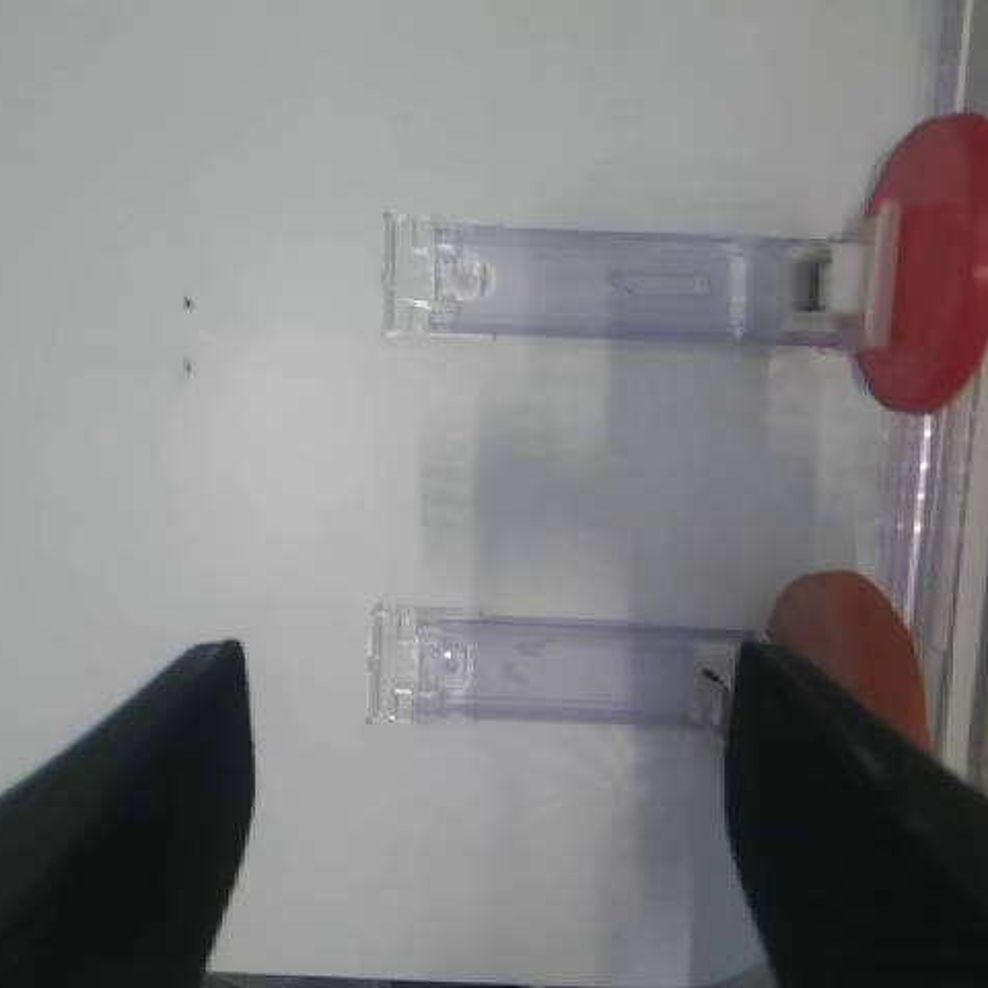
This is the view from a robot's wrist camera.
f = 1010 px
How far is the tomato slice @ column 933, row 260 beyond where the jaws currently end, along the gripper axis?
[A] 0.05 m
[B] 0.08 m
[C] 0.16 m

[C]

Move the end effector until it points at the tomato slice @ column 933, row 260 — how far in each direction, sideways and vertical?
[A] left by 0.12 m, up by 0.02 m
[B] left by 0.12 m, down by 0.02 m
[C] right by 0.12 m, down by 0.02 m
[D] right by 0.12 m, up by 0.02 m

[D]

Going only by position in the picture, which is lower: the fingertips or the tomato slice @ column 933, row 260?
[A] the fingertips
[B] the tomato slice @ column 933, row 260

[A]

